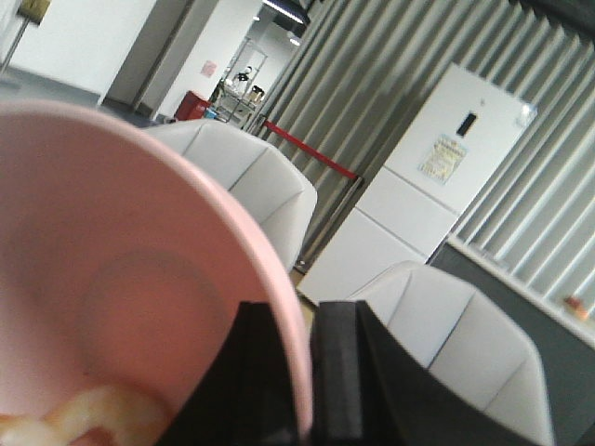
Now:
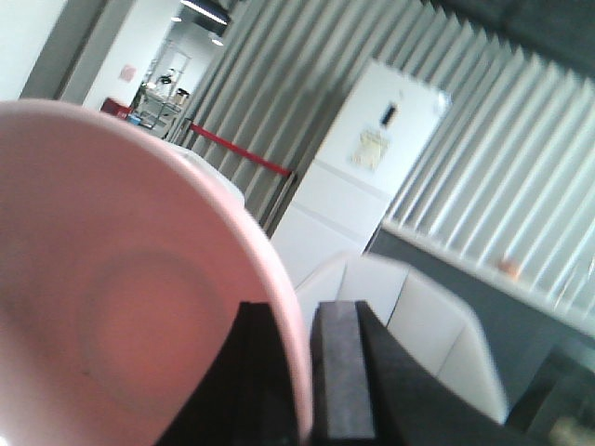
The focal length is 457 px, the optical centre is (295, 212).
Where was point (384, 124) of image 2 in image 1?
[461, 133]
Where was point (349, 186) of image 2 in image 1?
[417, 194]
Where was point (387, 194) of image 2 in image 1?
[456, 207]
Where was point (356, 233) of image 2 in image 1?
[420, 245]
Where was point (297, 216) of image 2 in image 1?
[360, 221]
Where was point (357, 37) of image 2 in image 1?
[439, 42]
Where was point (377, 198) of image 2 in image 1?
[446, 210]
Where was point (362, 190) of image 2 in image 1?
[430, 199]
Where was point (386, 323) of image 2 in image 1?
[447, 340]
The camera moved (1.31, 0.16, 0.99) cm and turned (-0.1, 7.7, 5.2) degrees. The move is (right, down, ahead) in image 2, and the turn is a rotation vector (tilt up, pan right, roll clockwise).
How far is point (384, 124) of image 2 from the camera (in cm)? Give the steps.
Same point in image 1: (461, 133)
Lens distortion: small
Without the rotation = (461, 133) rotated by (0.1, -7.7, -5.2) degrees = (387, 124)
Disparity in x = 387 - 384 = 3 px, too small to triangulate
Estimated depth ≈ 294.2 cm
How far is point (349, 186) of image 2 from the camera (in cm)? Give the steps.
Same point in image 1: (417, 194)
Lens distortion: small
Without the rotation = (417, 194) rotated by (0.1, -7.7, -5.2) degrees = (351, 186)
Disparity in x = 351 - 349 = 2 px, too small to triangulate
Estimated depth ≈ 299.5 cm
